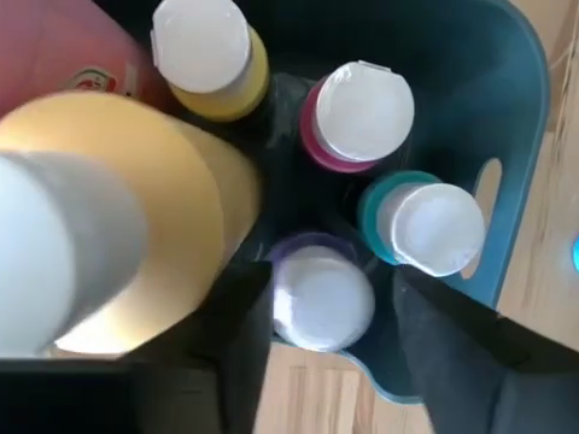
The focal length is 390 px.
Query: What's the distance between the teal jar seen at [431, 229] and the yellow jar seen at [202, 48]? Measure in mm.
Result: 80 millimetres
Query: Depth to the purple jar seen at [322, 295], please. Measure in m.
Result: 0.11 metres
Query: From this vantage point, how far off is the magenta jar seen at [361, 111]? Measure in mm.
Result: 106 millimetres
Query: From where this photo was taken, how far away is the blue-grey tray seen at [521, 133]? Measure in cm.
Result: 13 centimetres
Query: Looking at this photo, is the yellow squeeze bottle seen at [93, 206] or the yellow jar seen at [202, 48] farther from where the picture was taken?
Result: The yellow jar
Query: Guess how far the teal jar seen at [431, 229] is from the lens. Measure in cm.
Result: 11 centimetres
